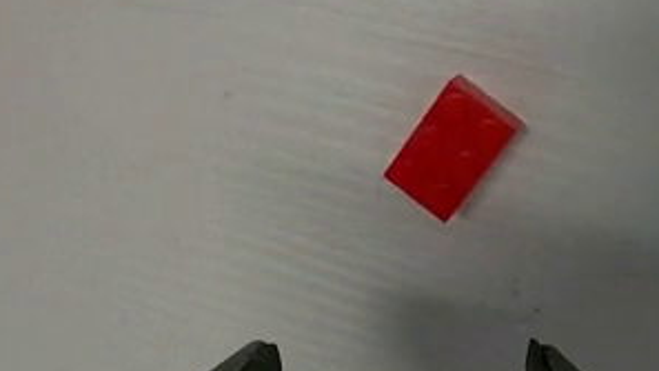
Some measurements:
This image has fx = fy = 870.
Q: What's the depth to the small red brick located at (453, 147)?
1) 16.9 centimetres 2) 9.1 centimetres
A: 1
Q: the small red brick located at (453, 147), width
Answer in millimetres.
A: 17 millimetres.
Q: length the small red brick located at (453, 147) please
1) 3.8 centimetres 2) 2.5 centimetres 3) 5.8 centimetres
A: 2
